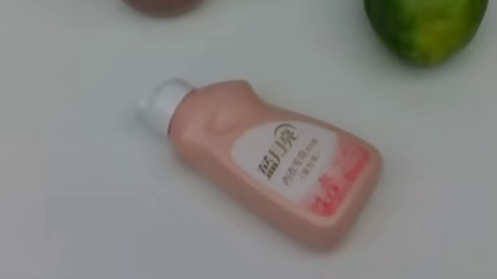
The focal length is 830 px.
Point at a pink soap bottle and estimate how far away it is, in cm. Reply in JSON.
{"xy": [303, 173], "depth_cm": 37.3}
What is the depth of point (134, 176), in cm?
40.9
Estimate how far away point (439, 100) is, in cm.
43.4
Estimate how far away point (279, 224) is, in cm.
37.6
